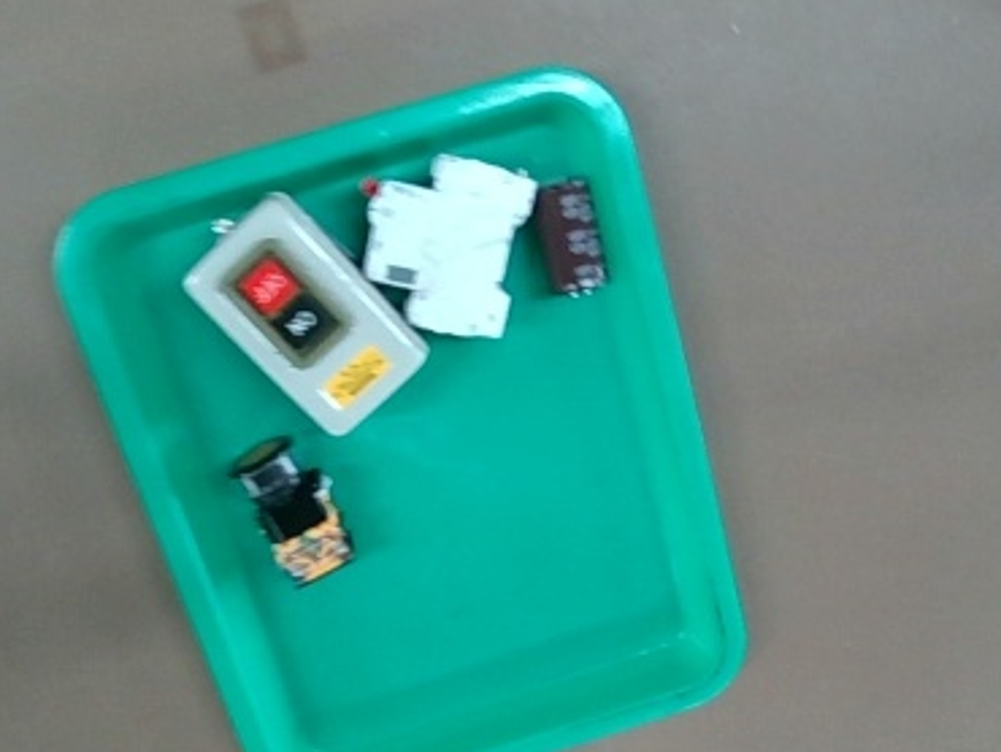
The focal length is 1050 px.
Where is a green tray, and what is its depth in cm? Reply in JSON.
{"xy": [515, 564], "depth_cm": 54.9}
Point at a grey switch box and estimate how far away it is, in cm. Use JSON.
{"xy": [301, 315], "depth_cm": 45.2}
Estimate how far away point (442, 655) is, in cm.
55.8
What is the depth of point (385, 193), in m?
0.46
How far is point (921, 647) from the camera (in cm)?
59.7
